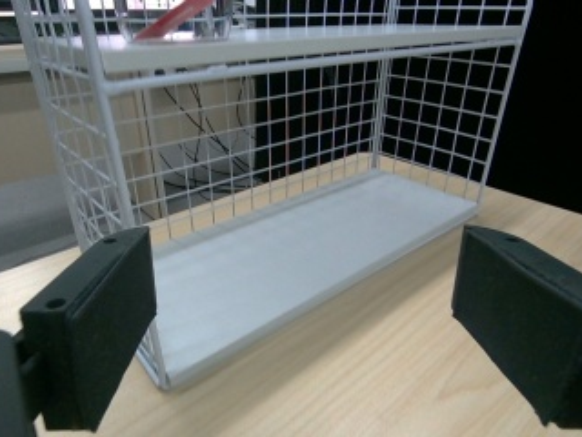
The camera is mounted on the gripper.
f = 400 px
1. So how far away from us is pixel (130, 30) in this picture?
A: 35.7 cm
B: 19.8 cm
B
2. So how far away from us is pixel (197, 50) in this picture?
A: 12.2 cm
B: 28.0 cm
C: 18.5 cm
D: 8.0 cm
C
3. So how far away from us is pixel (228, 397) in this picture?
A: 11.8 cm
B: 24.7 cm
B
4. So how far away from us is pixel (546, 235) in this picture?
A: 62.5 cm
B: 43.7 cm
B
5. So how far away from us is pixel (419, 361) in this picture?
A: 14.4 cm
B: 53.3 cm
C: 27.7 cm
D: 7.5 cm
C
